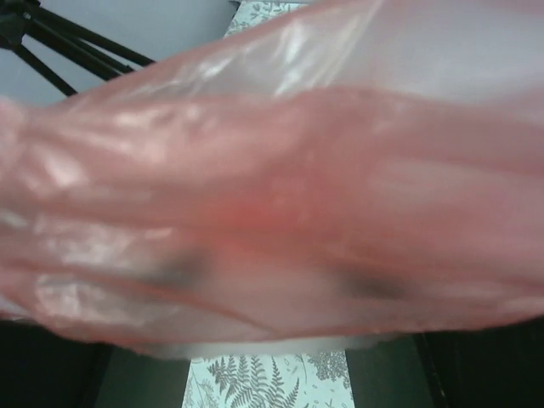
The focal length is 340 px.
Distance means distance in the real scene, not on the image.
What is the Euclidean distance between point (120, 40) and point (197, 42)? 15.6 cm
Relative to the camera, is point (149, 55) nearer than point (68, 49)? no
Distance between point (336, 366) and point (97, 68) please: 45.0 cm
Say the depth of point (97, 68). 40.4 cm
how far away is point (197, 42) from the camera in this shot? 66.4 cm
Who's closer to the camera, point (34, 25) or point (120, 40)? point (34, 25)
